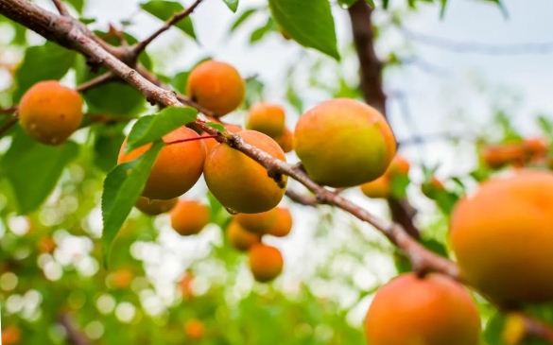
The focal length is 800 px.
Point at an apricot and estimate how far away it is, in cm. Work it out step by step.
Position in the image: (344, 143)
Edge pixels: (294, 135), (395, 150)
Size in pixels = sqrt((395 - 294)^2 + (150 - 135)^2) = 102 px
True size: about 4.7 cm
Distance from the camera = focal length * true size / size in pixels = 800 * 4.7 / 102 = 36.9 cm
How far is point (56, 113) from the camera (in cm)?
48.6
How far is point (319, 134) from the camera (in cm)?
36.8
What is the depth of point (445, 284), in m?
0.348
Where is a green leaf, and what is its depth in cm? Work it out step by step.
Position in the image: (124, 194)
Edge pixels: (104, 266), (156, 142)
Size in pixels = sqrt((156 - 104)^2 + (266 - 142)^2) = 134 px
True size: about 6.0 cm
Distance from the camera = focal length * true size / size in pixels = 800 * 6.0 / 134 = 35.8 cm
